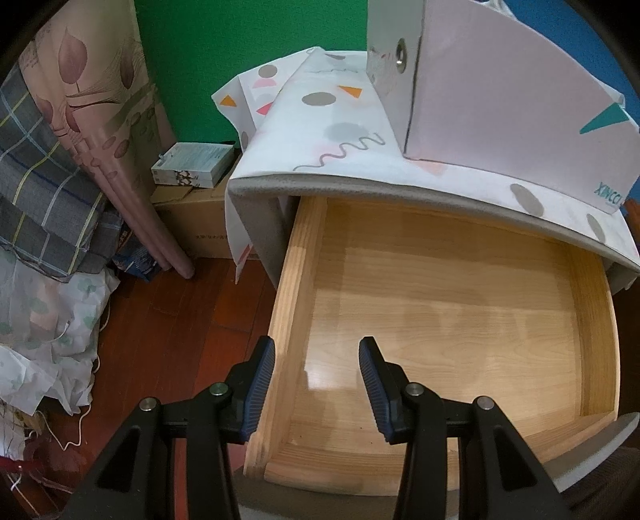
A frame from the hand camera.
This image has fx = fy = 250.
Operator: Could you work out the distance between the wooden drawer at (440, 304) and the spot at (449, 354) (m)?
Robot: 0.054 m.
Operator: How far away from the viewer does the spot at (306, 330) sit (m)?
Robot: 0.227 m.
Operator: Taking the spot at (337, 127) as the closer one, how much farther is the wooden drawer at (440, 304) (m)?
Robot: 0.078 m.
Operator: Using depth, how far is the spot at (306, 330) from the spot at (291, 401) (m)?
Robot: 0.069 m.
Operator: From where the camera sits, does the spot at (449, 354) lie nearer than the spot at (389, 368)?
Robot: No.
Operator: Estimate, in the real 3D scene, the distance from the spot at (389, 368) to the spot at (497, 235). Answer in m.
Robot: 0.301 m.
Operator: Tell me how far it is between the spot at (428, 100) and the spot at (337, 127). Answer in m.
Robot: 0.076 m.
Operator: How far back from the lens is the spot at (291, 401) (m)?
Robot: 0.183 m.
